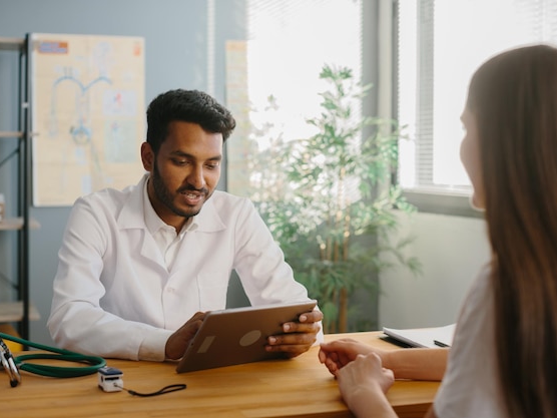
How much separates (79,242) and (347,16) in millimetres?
2834

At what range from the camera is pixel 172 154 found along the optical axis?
7.59ft

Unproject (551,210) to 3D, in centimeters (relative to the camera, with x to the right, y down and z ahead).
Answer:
(33, 0, 100)

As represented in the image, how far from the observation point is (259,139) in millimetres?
4448

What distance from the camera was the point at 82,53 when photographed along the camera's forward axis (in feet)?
13.7

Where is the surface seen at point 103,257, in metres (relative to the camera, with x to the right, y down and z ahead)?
(-0.49, 0.13, 2.30)

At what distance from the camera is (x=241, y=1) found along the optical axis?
4.45 meters

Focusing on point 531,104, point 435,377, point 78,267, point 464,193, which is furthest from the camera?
point 464,193

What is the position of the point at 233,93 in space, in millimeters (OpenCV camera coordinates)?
(-239, -619, 4415)

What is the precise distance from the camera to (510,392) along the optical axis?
1.03m

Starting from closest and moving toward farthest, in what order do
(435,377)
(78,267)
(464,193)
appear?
(435,377) < (78,267) < (464,193)

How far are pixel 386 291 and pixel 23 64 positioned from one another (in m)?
2.26

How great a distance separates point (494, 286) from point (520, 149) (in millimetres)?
173

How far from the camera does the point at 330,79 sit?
4.24 metres

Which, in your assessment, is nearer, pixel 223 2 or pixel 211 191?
pixel 211 191

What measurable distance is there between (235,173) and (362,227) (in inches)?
29.9

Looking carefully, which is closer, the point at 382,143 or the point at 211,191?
the point at 211,191

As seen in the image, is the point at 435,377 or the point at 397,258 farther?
the point at 397,258

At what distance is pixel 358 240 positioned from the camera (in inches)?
185

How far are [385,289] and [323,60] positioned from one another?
52.1 inches

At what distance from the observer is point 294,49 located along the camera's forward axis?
178 inches

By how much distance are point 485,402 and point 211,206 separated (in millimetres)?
1502

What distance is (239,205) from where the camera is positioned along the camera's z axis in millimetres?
2487
